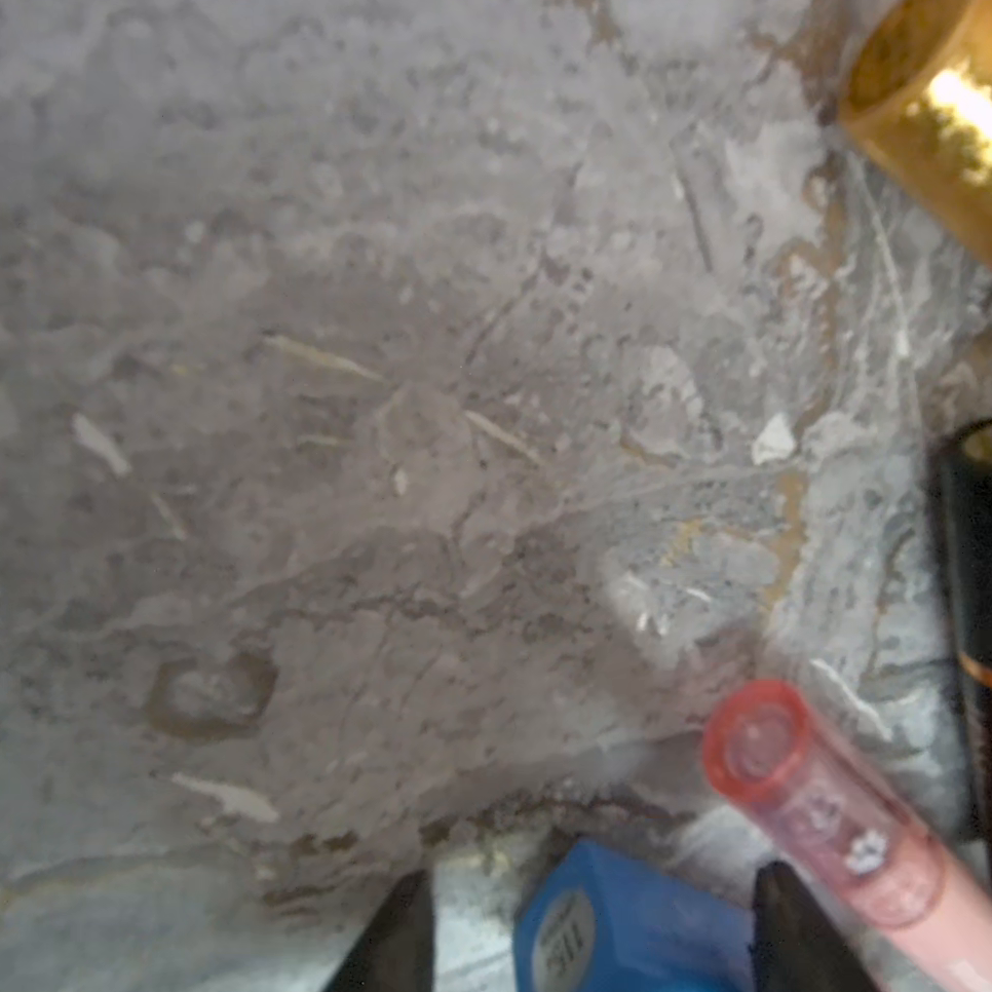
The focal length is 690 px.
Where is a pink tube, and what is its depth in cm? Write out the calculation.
Pixel: (885, 876)
Edges: (859, 919), (940, 840)
Apparent size = √((940 − 859)² + (919 − 840)²) = 113 px
Physical size ≈ 1.6 cm
Distance from the camera = focal length × physical size / apparent size = 690 × 1.6 / 113 = 9.8 cm
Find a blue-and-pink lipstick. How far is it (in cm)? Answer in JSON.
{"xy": [628, 982], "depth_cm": 8.4}
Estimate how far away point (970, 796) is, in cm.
12.1
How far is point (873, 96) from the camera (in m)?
0.071
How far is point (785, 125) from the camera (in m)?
0.078
